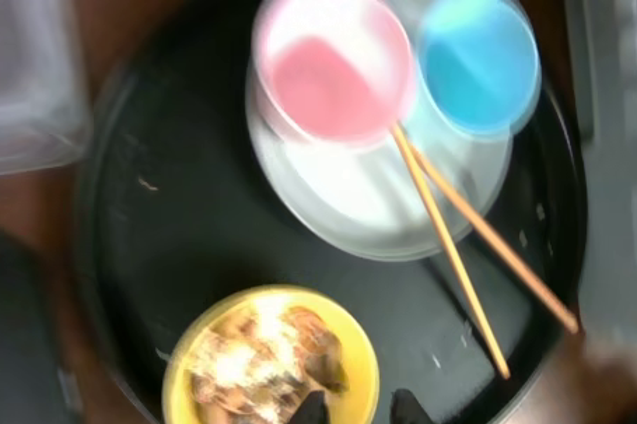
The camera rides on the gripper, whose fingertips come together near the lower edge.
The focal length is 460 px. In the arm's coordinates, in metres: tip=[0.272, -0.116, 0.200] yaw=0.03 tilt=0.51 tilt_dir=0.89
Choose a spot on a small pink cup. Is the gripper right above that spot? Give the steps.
Small pink cup: pixel (332, 51)
Where the gripper would land: (248, 280)
Offset right in the image ≈ 0.038 m
Offset up in the image ≈ 0.130 m
Image right, in the arm's axes = (cos(yaw), sin(yaw)) = (cos(0.03), sin(0.03)) = (1.000, 0.030)
Image up, in the arm's axes = (-sin(yaw), cos(yaw)) = (-0.030, 1.000)
Move = offset right × image right + offset up × image up = 0.038 × (1.000, 0.030) + 0.130 × (-0.030, 1.000) = (0.034, 0.131) m
Target = tip + move = (0.272, -0.116) + (0.034, 0.131) = (0.306, 0.015) m
Length of the move = √(0.034² + 0.131²) = 0.135 m
Lined up (within 0.02 m)? 0.135 ≥ 0.02, so no
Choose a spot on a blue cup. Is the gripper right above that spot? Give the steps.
Blue cup: pixel (479, 58)
Where the gripper would land: (248, 280)
Offset right in the image ≈ 0.126 m
Offset up in the image ≈ 0.135 m
Image right, in the arm's axes = (cos(yaw), sin(yaw)) = (cos(0.03), sin(0.03)) = (1.000, 0.030)
Image up, in the arm's axes = (-sin(yaw), cos(yaw)) = (-0.030, 1.000)
Move = offset right × image right + offset up × image up = 0.126 × (1.000, 0.030) + 0.135 × (-0.030, 1.000) = (0.122, 0.139) m
Target = tip + move = (0.272, -0.116) + (0.122, 0.139) = (0.394, 0.023) m
Length of the move = √(0.122² + 0.139²) = 0.185 m
Lined up (within 0.02 m)? 0.185 ≥ 0.02, so no
